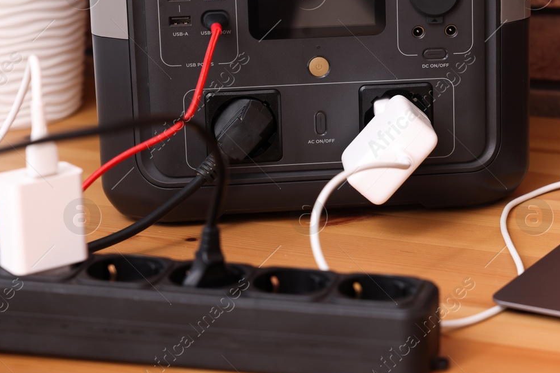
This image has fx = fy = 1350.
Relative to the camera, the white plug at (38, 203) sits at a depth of 0.664 metres.
